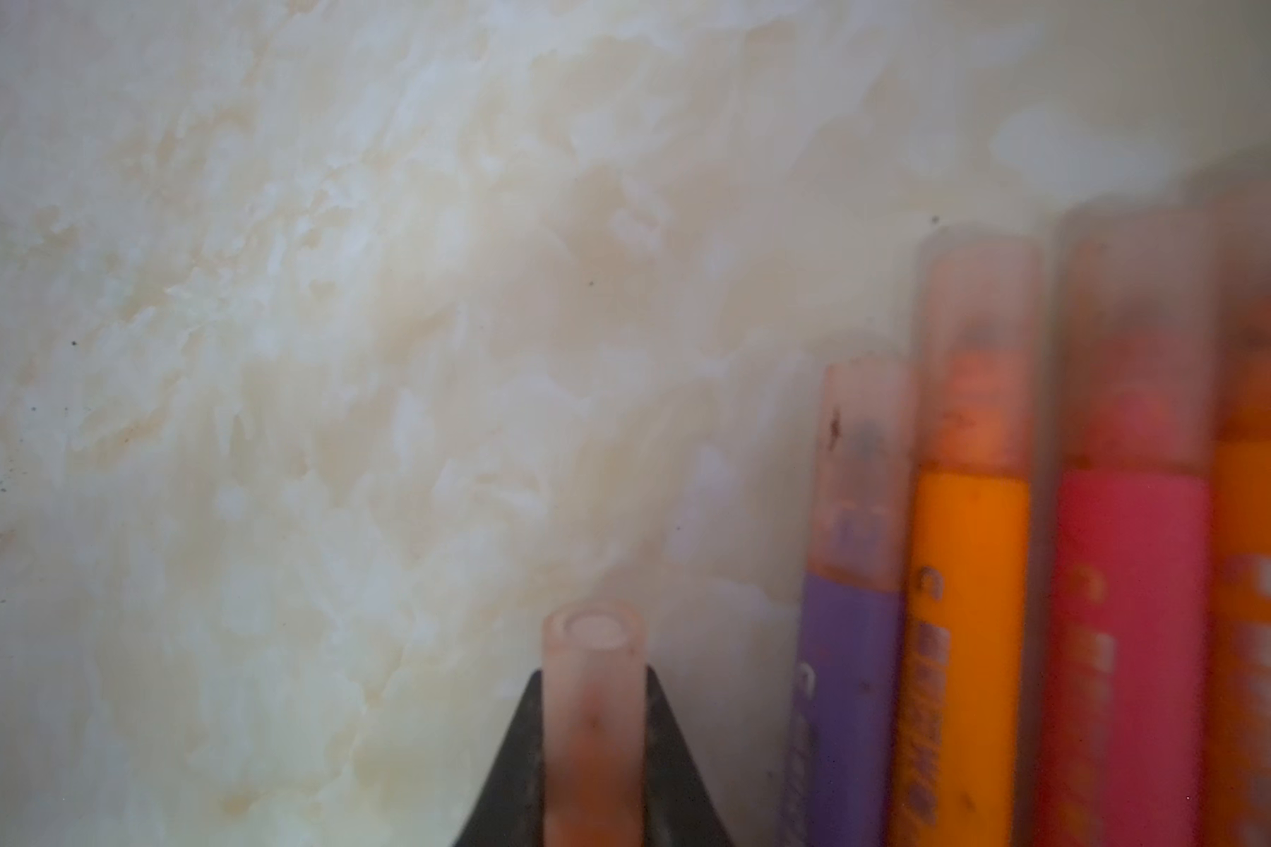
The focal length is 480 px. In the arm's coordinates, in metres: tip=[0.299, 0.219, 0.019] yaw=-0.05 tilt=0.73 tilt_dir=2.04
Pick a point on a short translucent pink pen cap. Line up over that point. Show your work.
Short translucent pink pen cap: at (581, 766)
Spot straight below the gripper: (604, 677)
Error right in the picture ≈ 0.008 m (as if seen from straight overhead; perspective puts the point's pixel left of the landing spot)
Error up in the picture ≈ -0.002 m
Picture right, in the arm's axes = (cos(yaw), sin(yaw)) = (cos(-0.05), sin(-0.05)) = (0.999, -0.050)
Picture up, in the arm's axes = (-sin(yaw), cos(yaw)) = (0.050, 0.999)
Move = error right * picture right + error up * picture up = 0.008 * (0.999, -0.050) + (-0.002) * (0.050, 0.999) = (0.008, -0.002) m
New position = tip + move = (0.299, 0.219) + (0.008, -0.002) = (0.307, 0.217) m
Distance to move = sqrt(0.008^2 + (-0.002)^2) = 0.008 m
Lined up already (within 0.02 m)? 0.008 < 0.02, so yes
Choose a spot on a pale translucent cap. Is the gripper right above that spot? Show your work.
Pale translucent cap: at (1151, 407)
Spot straight below the gripper: (604, 677)
Error right in the picture ≈ 0.089 m
Error up in the picture ≈ 0.048 m
Picture right, in the arm's axes = (cos(yaw), sin(yaw)) = (cos(-0.05), sin(-0.05)) = (0.999, -0.050)
Picture up, in the arm's axes = (-sin(yaw), cos(yaw)) = (0.050, 0.999)
Move = error right * picture right + error up * picture up = 0.089 * (0.999, -0.050) + 0.048 * (0.050, 0.999) = (0.091, 0.044) m
New position = tip + move = (0.299, 0.219) + (0.091, 0.044) = (0.390, 0.263) m
Distance to move = sqrt(0.091^2 + 0.044^2) = 0.101 m
Lined up (within 0.02 m)? 0.101 >= 0.02, so no
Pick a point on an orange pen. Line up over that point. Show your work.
Orange pen: at (953, 645)
Spot straight below the gripper: (604, 677)
Error right in the picture ≈ 0.061 m
Error up in the picture ≈ 0.015 m
Picture right, in the arm's axes = (cos(yaw), sin(yaw)) = (cos(-0.05), sin(-0.05)) = (0.999, -0.050)
Picture up, in the arm's axes = (-sin(yaw), cos(yaw)) = (0.050, 0.999)
Move = error right * picture right + error up * picture up = 0.061 * (0.999, -0.050) + 0.015 * (0.050, 0.999) = (0.062, 0.012) m
New position = tip + move = (0.299, 0.219) + (0.062, 0.012) = (0.361, 0.231) m
Distance to move = sqrt(0.062^2 + 0.012^2) = 0.063 m
Lined up already (within 0.02 m)? 0.063 >= 0.02, so no
